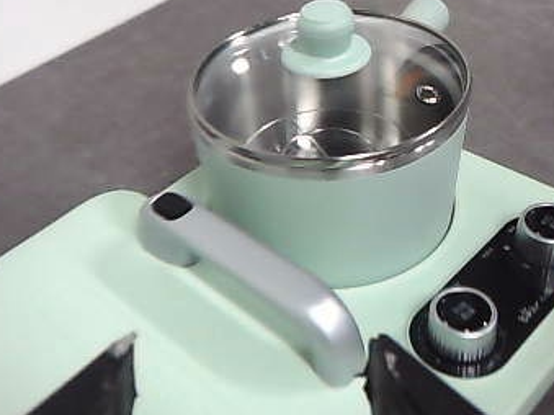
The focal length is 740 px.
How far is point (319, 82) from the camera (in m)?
0.430
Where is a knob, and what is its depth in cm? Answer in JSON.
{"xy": [461, 312], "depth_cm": 37.1}
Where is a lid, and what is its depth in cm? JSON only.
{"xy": [371, 118], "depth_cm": 45.3}
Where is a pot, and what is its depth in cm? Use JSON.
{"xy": [291, 175], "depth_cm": 36.8}
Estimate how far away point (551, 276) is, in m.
0.401
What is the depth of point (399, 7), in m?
0.772
